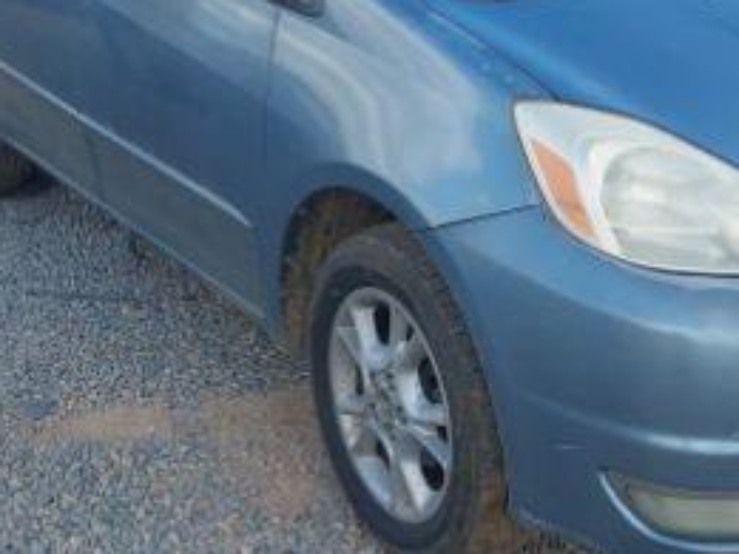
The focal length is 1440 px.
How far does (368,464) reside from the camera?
3.19 m

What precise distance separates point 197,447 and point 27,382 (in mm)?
674

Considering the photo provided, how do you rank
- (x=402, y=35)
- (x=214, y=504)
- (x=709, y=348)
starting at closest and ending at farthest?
(x=709, y=348), (x=402, y=35), (x=214, y=504)

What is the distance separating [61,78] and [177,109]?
0.82 m

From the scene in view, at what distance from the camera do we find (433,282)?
2759 millimetres

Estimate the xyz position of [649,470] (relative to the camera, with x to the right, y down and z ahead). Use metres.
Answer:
(0.48, 0.33, 2.47)

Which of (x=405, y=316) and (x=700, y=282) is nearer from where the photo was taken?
(x=700, y=282)

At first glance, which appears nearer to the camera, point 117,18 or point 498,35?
point 498,35

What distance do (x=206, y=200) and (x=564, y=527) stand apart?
135cm

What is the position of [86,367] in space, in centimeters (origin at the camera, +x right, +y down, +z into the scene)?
(-78, 25, 419)

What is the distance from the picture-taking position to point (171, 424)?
3.83 meters

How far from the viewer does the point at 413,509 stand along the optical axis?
3033 millimetres

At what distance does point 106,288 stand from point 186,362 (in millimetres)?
679

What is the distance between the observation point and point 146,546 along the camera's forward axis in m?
3.28

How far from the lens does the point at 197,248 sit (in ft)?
12.2

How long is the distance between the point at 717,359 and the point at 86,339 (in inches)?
96.0

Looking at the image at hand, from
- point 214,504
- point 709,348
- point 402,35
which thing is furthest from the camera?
point 214,504

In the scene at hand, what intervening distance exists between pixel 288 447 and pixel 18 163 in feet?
7.19

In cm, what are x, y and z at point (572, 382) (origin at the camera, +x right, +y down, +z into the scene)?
(35, 18, 250)

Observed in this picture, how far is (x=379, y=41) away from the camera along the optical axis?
9.52ft

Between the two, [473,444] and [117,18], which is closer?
[473,444]

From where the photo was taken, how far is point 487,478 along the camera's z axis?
277 centimetres

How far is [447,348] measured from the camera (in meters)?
2.74
